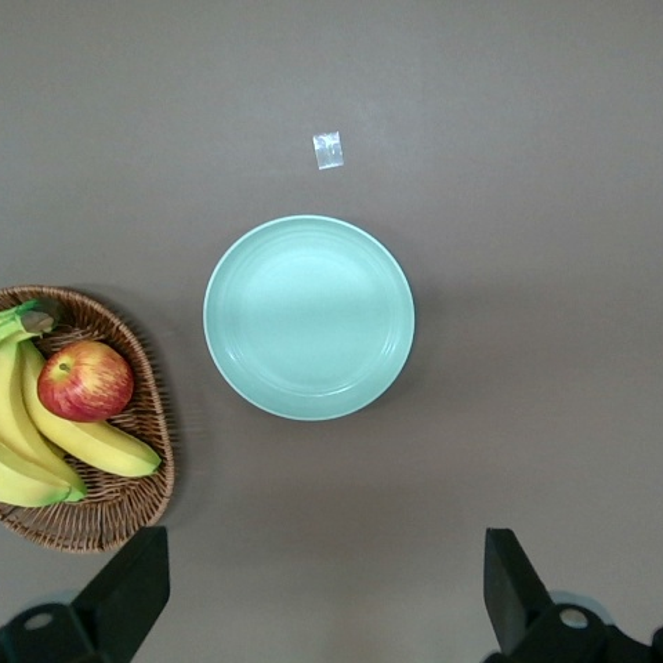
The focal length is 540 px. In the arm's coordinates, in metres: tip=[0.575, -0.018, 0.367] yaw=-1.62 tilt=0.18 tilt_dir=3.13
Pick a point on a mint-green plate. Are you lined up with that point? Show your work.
Mint-green plate: pixel (310, 318)
Where the gripper would land: (347, 299)
Error right in the picture ≈ -0.037 m
Error up in the picture ≈ -0.018 m
Picture right, in the arm's axes = (cos(yaw), sin(yaw)) = (cos(-1.62), sin(-1.62)) = (-0.049, -0.999)
Picture up, in the arm's axes = (-sin(yaw), cos(yaw)) = (0.999, -0.049)
Move = error right × picture right + error up × picture up = -0.037 × (-0.049, -0.999) + (-0.018) × (0.999, -0.049) = (-0.016, 0.038) m
Target = tip + move = (0.575, -0.018) + (-0.016, 0.038) = (0.559, 0.020) m
Length of the move = √((-0.016)² + 0.038²) = 0.041 m
Lined up (within 0.02 m)? 0.041 ≥ 0.02, so no
